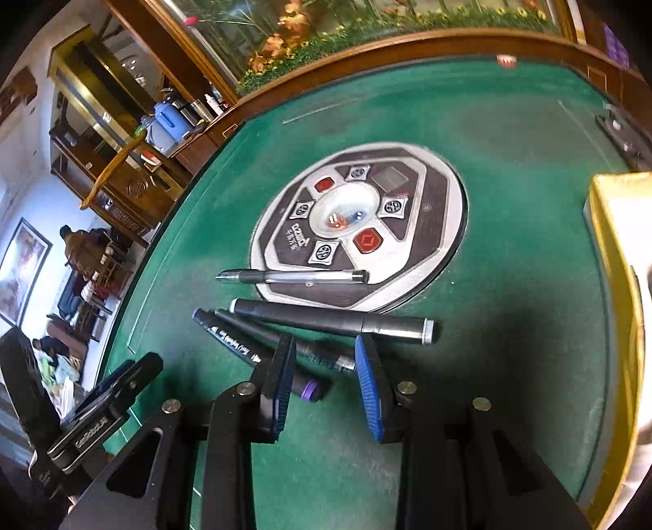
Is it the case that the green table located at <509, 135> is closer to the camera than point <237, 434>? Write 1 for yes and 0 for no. 0
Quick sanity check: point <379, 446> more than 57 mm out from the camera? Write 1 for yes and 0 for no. 1
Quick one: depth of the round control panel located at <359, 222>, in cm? 19 cm
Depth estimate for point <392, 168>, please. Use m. 0.20 m
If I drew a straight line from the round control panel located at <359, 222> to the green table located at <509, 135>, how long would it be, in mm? 180 mm
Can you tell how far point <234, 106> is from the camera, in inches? 43 in
